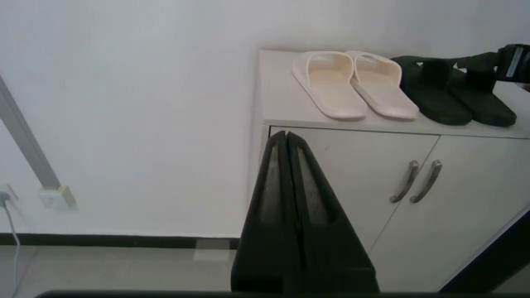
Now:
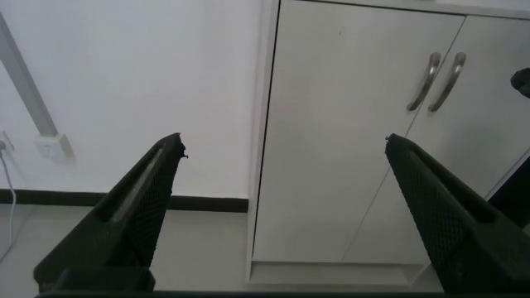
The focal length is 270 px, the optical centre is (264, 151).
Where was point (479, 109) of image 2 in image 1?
[455, 199]
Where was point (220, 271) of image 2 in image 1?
out of view
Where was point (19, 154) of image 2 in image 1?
[22, 203]
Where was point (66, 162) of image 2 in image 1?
[68, 209]
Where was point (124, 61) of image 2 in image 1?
[123, 125]
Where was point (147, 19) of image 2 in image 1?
[145, 90]
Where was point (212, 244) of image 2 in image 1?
[209, 283]
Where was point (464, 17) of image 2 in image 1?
[439, 136]
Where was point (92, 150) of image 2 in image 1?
[93, 199]
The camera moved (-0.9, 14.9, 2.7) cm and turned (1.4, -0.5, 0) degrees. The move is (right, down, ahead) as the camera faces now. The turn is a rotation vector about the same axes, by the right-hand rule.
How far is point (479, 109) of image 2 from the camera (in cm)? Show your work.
Match in image 1: (455, 199)
Lens distortion: small
Corrected for the turn = (455, 199) rotated by (-1.4, 0.5, 0) degrees = (459, 206)
Disparity in y = 206 − 109 = 97 px
Pixels from centre = 206 − 151 = 55 px
Depth = (focal length × move down − pixels from centre × move ahead) ÷ disparity = (270 × 14.9 − 55 × 2.7) ÷ 97 = (4023 − 148.5) ÷ 97 = 3874.5 ÷ 97 = 39.9 cm
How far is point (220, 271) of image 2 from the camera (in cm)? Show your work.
Match in image 1: out of view, so can't triangulate
Depth by eye ≈ 71.3 cm
